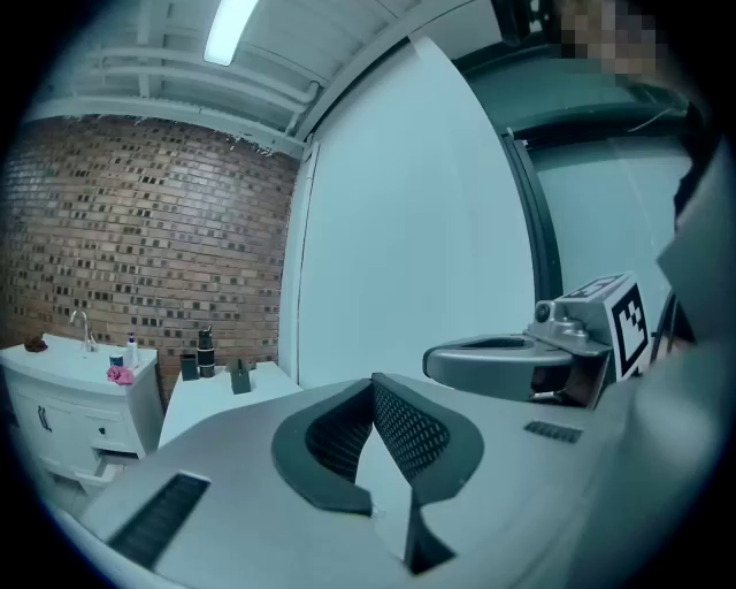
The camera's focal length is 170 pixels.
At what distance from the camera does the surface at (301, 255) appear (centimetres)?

96.0 centimetres

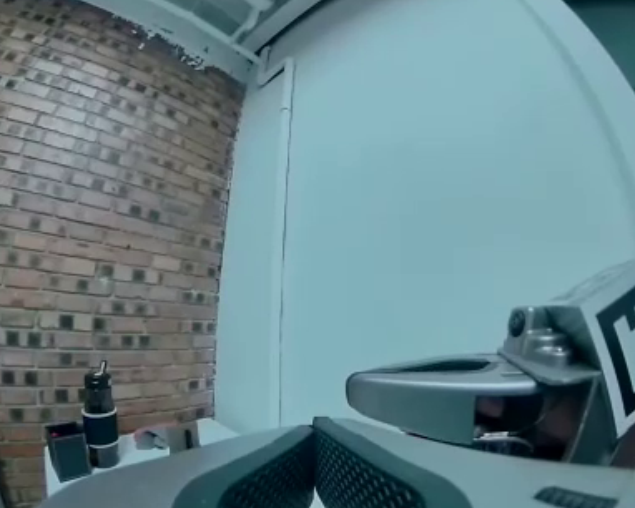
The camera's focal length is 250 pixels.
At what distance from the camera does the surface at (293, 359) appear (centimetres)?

70.1 centimetres

